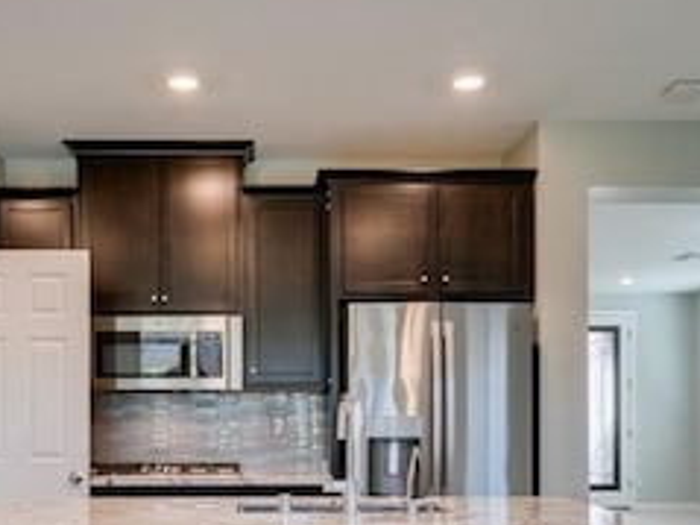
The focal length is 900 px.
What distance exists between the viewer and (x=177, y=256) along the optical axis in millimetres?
4905

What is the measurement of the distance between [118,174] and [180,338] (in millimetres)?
960

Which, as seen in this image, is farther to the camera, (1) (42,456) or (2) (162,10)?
(1) (42,456)

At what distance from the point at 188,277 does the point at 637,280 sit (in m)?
6.52

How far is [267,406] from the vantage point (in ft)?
16.9

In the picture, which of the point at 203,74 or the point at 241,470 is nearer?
the point at 203,74

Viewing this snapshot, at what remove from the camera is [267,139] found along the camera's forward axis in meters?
5.03

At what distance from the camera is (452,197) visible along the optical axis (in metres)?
4.93

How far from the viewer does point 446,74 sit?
13.6 ft

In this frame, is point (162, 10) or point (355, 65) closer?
point (162, 10)

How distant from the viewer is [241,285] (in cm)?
494

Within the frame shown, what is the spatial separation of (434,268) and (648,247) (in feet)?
12.8

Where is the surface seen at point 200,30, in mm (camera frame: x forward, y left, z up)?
(3584, 590, 871)

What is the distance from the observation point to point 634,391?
36.0 ft

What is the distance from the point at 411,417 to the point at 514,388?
54 cm

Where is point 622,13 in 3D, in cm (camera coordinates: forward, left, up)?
(359, -98, 89)

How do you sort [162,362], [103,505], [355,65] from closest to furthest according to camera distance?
[103,505], [355,65], [162,362]

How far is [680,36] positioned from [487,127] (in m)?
1.28

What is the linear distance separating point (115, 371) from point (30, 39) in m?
1.87

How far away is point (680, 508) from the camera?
10.8 metres

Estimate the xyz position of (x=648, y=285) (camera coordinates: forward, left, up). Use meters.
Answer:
(10.55, -3.32, -0.33)

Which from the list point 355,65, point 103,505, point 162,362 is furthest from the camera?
point 162,362

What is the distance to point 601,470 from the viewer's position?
431 inches
